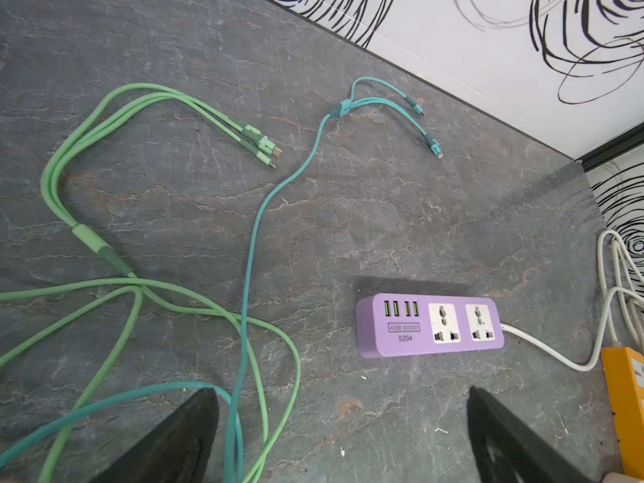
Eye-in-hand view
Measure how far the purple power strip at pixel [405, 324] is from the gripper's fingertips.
Roughly 15.4 centimeters

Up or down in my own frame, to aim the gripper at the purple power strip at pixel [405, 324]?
Down

